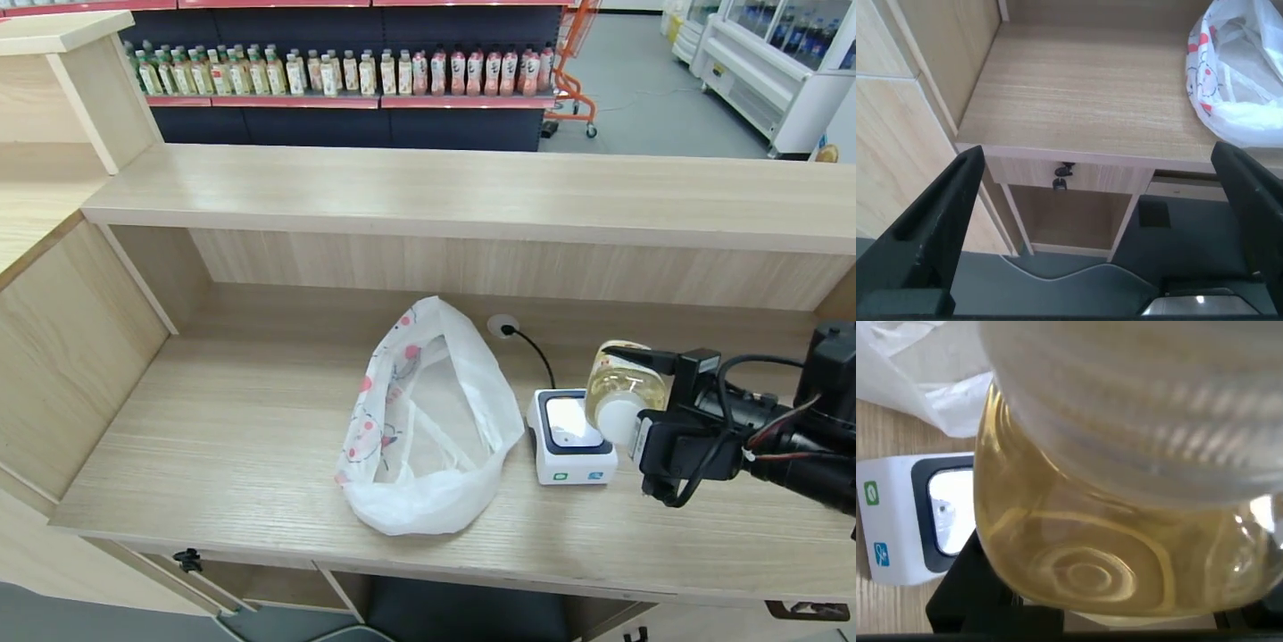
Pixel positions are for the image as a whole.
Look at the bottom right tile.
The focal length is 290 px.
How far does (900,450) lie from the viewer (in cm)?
25.4

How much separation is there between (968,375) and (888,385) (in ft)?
0.358

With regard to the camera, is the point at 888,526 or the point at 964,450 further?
the point at 964,450

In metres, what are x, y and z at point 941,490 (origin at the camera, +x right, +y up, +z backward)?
(-0.095, -0.006, -0.219)

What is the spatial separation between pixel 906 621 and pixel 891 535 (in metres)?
0.090

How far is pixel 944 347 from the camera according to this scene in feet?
0.949

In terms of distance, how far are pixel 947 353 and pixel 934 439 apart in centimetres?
8.8

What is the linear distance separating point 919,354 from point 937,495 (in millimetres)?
141

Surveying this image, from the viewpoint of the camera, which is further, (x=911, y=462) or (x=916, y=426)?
(x=916, y=426)

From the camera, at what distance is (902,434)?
256mm

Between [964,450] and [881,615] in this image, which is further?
[964,450]

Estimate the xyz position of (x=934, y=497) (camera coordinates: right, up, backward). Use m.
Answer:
(-0.097, -0.012, -0.215)

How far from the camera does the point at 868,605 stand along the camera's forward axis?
228 millimetres

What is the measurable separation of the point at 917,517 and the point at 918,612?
0.105 meters

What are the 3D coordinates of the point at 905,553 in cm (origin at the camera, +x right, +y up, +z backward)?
(-11.2, -4.9, -20.3)

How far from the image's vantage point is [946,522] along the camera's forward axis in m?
0.220

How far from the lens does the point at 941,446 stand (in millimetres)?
282

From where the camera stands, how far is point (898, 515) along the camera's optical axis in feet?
0.664

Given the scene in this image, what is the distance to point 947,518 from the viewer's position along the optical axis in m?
0.222

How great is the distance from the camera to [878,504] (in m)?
0.210
